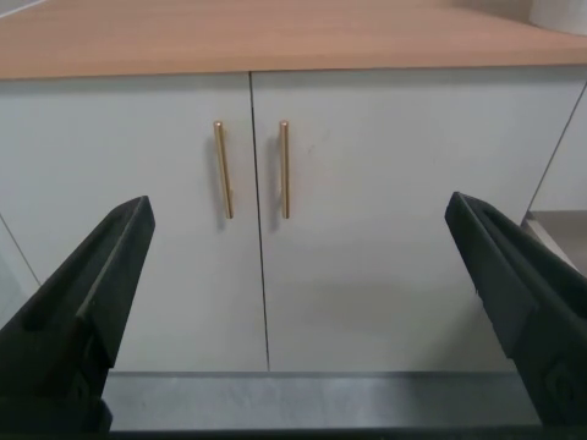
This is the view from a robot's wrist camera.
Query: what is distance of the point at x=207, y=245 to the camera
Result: I'd say 0.629 meters.
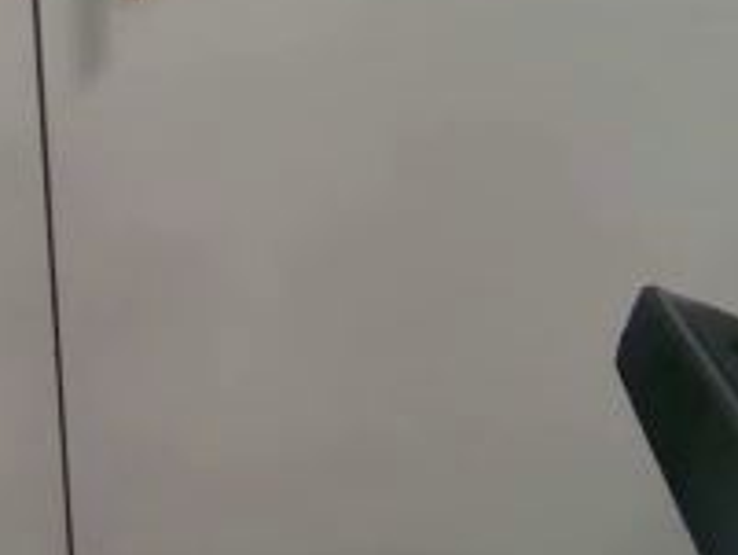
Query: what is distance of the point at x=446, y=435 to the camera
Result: I'd say 0.675 meters.
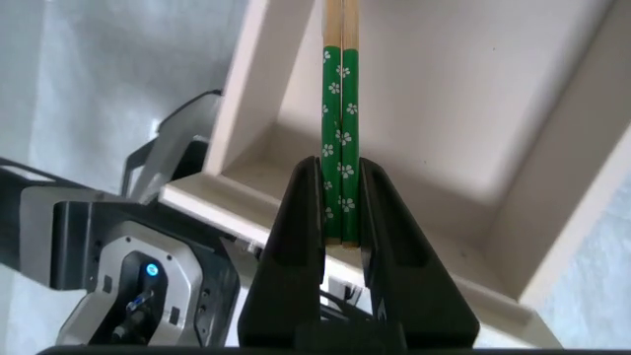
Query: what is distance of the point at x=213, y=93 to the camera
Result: I'd say 0.630 meters.
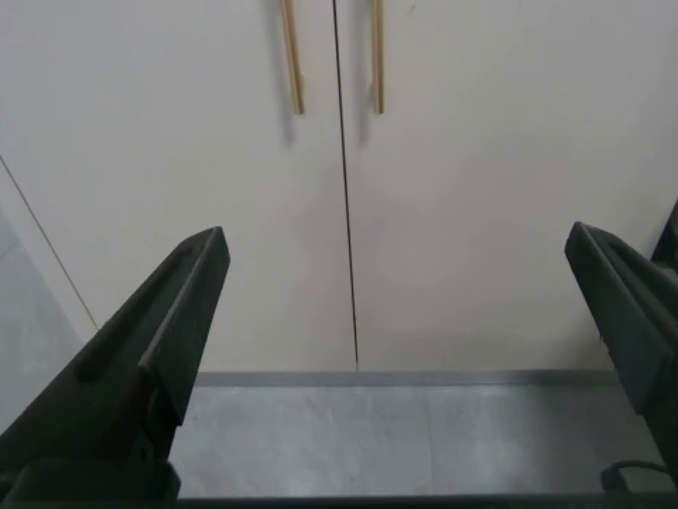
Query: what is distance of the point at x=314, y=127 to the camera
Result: I'd say 0.506 meters.
